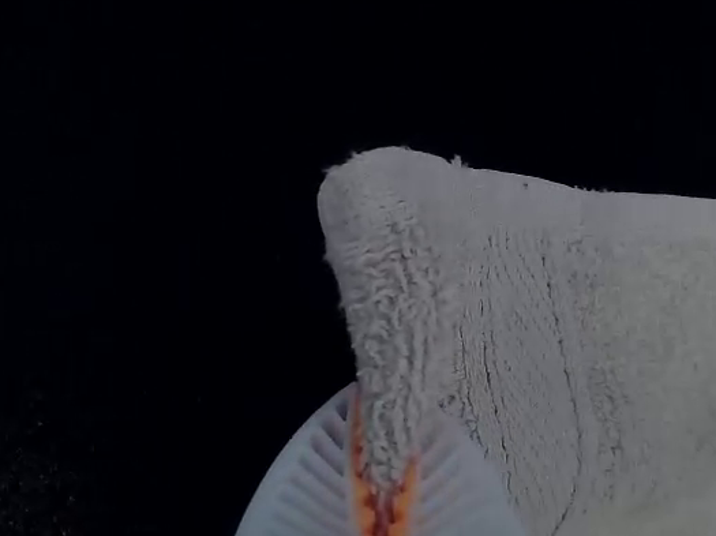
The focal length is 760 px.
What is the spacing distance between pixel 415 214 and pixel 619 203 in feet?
0.17

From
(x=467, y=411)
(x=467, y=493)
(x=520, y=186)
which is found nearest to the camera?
(x=467, y=493)

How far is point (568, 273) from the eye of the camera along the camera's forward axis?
157mm

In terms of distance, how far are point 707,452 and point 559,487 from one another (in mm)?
38

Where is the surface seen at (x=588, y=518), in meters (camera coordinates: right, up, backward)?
(0.048, -0.053, -0.145)

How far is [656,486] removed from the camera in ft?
0.48

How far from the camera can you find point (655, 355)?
153mm

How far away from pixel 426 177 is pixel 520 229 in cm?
2.4

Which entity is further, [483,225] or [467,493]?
[483,225]

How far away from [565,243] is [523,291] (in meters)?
0.01

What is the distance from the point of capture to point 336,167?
0.17 metres

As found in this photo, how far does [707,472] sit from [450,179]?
0.09 m

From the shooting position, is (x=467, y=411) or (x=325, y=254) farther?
(x=325, y=254)

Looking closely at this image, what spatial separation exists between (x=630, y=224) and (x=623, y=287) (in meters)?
0.02

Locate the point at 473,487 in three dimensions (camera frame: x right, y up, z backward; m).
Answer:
(0.017, -0.032, -0.105)

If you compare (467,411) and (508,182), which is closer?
(467,411)

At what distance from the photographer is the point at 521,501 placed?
0.14 m

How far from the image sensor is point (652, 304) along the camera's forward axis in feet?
0.51

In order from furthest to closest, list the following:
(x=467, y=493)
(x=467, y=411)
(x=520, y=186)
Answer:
(x=520, y=186)
(x=467, y=411)
(x=467, y=493)

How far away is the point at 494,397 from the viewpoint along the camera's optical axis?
14.8 cm

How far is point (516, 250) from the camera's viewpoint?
6.16 inches

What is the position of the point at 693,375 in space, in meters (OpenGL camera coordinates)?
(0.075, -0.024, -0.153)

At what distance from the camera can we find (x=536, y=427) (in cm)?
14.8
